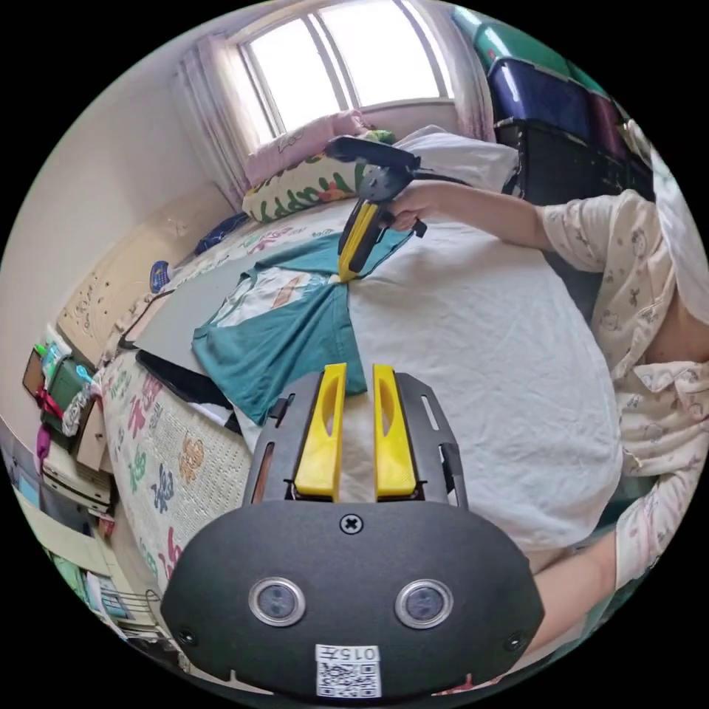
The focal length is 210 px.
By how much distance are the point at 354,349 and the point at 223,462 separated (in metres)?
0.336

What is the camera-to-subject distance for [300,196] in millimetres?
1381

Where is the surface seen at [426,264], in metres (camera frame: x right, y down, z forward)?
(0.170, -0.244, 0.469)

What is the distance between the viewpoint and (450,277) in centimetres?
42.0

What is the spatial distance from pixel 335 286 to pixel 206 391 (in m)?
0.414

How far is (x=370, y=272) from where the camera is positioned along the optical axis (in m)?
0.501

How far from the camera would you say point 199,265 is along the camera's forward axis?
61.28 inches

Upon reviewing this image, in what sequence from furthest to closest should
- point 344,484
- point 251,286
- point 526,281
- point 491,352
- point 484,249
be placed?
point 251,286
point 484,249
point 526,281
point 491,352
point 344,484

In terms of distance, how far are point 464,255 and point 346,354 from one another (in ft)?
1.359

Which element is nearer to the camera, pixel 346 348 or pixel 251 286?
pixel 346 348

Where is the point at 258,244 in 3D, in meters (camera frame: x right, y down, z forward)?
(-0.630, -0.735, 1.095)

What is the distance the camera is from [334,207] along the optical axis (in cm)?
123.6

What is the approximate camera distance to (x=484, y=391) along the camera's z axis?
0.873 feet

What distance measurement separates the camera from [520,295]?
1.131 feet

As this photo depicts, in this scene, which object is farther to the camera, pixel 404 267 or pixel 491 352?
pixel 404 267

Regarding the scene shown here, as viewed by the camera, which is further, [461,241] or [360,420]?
[461,241]

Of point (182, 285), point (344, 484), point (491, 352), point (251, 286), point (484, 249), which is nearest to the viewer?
point (344, 484)

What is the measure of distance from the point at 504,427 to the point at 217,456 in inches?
19.63

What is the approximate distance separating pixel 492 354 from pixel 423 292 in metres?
0.195

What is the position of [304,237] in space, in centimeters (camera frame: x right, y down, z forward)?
(-26.4, -61.0, 89.4)

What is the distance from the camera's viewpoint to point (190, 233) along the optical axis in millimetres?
2073

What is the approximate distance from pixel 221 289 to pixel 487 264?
1042 mm

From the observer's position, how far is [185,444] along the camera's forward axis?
0.367 metres
